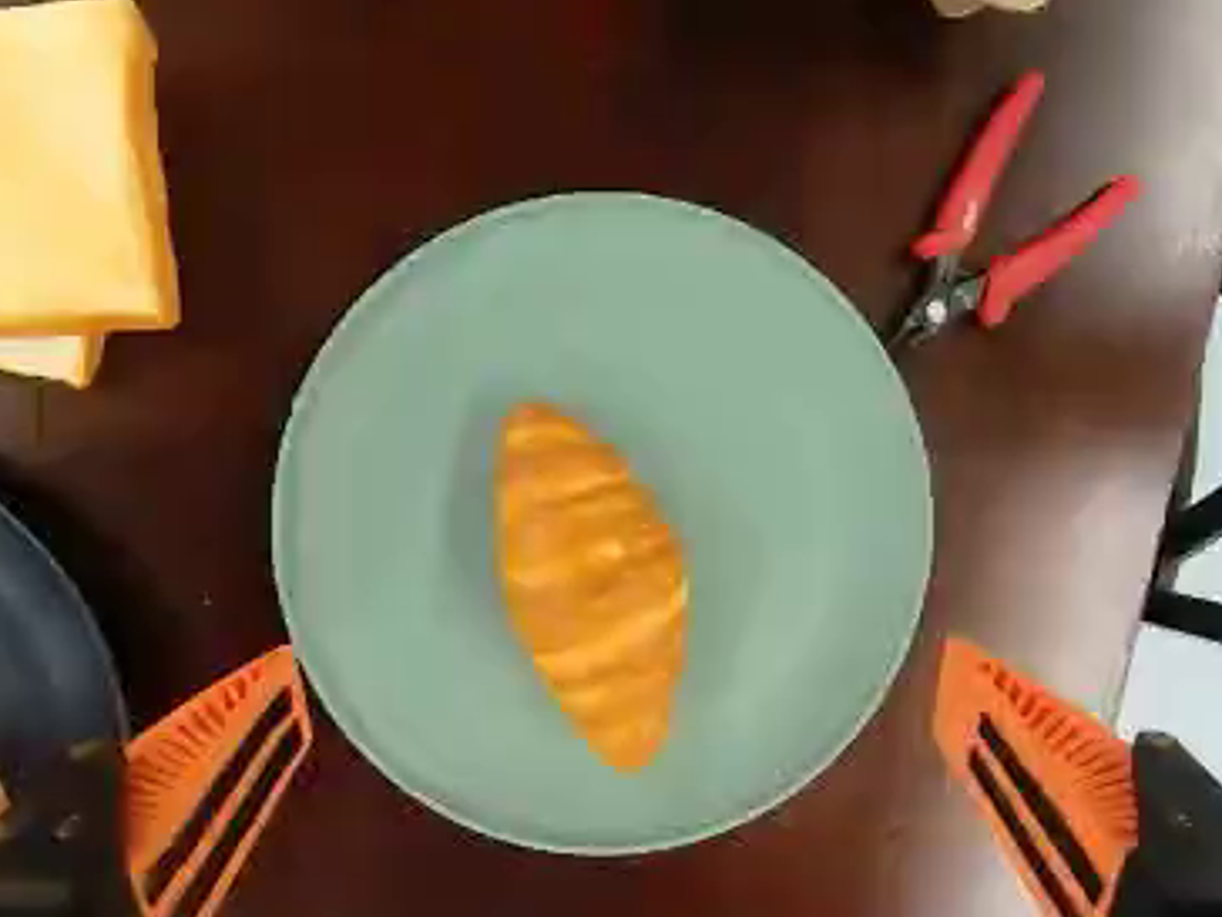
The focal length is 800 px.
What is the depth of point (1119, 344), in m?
0.350
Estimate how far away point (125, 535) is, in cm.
31.8
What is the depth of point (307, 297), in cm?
32.1
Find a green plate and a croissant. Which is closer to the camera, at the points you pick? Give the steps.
Green plate: at (666, 320), depth ≈ 32.5 cm
Croissant: at (592, 562), depth ≈ 28.5 cm
Compare the depths: 28.5 < 32.5
Answer: croissant
